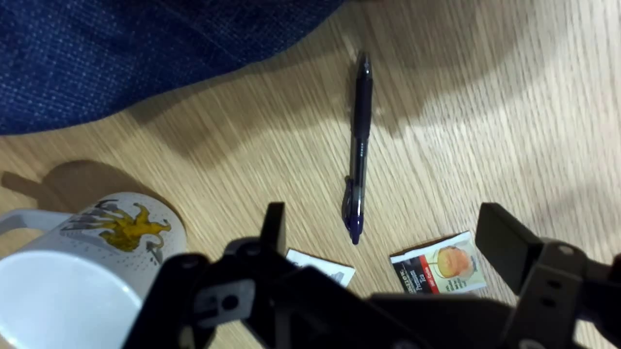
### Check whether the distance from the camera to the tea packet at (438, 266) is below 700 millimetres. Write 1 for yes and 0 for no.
1

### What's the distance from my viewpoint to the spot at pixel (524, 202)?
257 millimetres

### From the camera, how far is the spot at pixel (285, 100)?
235 millimetres

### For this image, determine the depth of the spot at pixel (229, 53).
210 millimetres

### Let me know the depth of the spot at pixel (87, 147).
256 millimetres

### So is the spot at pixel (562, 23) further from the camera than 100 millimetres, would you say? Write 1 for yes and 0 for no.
1

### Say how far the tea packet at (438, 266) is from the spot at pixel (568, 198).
104 millimetres

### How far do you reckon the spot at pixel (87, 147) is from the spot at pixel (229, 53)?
133 millimetres

